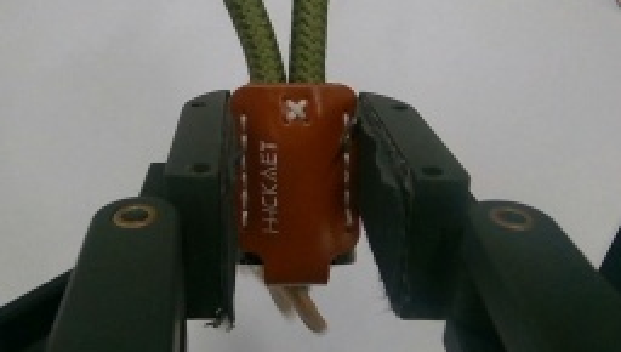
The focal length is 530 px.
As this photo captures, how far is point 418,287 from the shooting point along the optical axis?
0.083 metres

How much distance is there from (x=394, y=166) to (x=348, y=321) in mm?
140

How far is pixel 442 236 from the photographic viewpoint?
3.17 inches

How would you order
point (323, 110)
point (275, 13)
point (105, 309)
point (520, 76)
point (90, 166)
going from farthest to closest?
point (520, 76) > point (275, 13) > point (90, 166) > point (323, 110) > point (105, 309)

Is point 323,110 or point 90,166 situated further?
point 90,166

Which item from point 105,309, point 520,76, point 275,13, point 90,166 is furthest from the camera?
point 520,76

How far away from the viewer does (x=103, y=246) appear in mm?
66

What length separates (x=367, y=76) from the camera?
23.1cm

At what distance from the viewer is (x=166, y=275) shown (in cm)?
6.2

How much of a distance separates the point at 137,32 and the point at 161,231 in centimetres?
16.2

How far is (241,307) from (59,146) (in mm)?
93

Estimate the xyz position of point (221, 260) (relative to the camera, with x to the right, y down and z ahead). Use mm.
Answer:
(-13, 12, 78)

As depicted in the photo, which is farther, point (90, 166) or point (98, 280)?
point (90, 166)

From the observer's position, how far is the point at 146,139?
0.664 feet

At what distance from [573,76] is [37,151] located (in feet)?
0.792

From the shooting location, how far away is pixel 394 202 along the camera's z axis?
0.272ft

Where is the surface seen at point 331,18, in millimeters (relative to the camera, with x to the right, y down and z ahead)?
(9, -70, 232)

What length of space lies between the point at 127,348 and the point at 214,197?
0.027m

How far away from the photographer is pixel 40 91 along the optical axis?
0.638ft

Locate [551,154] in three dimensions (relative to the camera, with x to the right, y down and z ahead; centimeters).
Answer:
(10.9, -1.0, 24.9)

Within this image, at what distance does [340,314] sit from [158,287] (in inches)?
6.30

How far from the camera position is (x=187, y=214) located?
0.075m

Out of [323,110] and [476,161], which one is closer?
[323,110]
